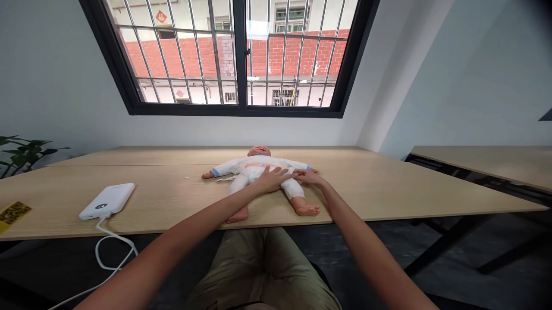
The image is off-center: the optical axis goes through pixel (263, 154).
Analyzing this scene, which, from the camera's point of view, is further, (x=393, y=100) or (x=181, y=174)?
(x=393, y=100)

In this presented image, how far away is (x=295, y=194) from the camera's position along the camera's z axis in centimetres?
38.8

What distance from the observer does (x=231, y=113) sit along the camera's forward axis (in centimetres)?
92.5

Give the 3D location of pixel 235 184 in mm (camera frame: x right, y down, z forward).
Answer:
(-89, 124, 425)

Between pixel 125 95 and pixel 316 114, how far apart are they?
3.996ft

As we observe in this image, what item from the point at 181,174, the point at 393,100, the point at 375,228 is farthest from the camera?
the point at 375,228

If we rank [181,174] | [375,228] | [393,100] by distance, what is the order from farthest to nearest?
[375,228] → [393,100] → [181,174]

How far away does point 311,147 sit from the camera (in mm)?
1215

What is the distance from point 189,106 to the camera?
0.86 meters

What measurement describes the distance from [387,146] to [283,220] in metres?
1.05

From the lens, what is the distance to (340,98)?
0.94m

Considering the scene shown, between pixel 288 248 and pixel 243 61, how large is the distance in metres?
1.15

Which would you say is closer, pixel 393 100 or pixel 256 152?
pixel 256 152

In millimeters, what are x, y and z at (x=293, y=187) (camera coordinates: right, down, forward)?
(89, 134, 414)

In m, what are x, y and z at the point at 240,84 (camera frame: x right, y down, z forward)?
(-0.141, -0.564, 0.831)

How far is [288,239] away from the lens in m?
0.46

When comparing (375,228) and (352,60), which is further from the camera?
(375,228)

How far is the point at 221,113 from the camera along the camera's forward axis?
909 millimetres

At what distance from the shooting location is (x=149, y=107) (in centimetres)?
86.4

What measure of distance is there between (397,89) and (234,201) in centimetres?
116.2

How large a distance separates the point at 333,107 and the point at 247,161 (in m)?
0.86

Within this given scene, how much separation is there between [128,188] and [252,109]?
2.719 feet

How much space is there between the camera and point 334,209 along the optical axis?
0.34 metres
